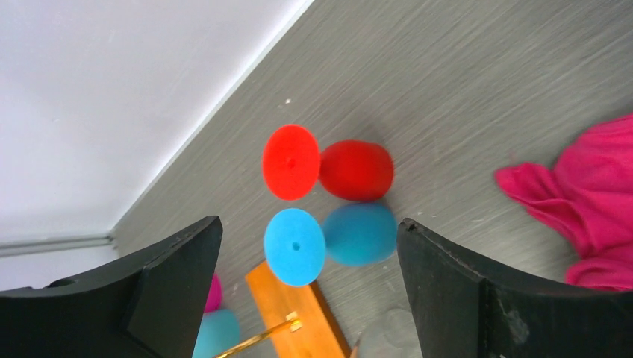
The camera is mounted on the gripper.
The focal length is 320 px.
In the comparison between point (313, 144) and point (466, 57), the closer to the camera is point (313, 144).
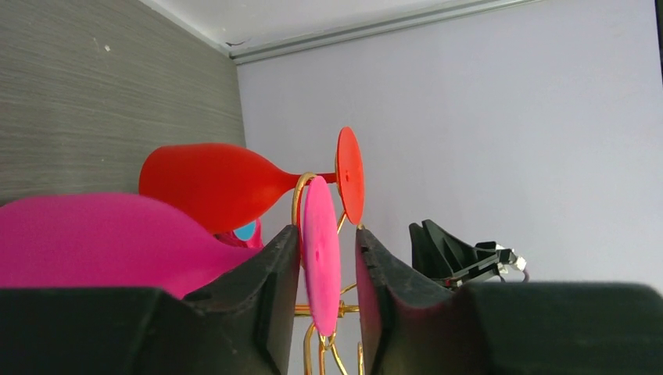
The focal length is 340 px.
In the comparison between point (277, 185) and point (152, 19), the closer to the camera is point (277, 185).
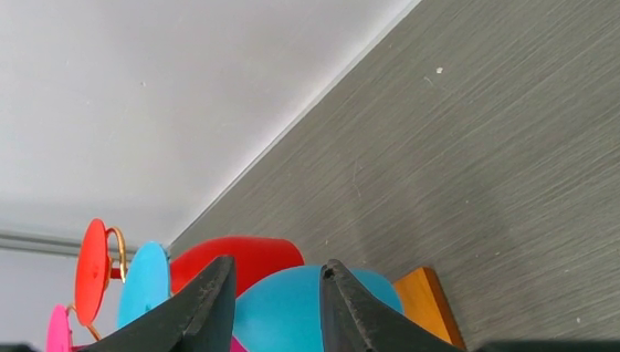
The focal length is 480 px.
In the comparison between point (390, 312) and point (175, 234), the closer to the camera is point (390, 312).
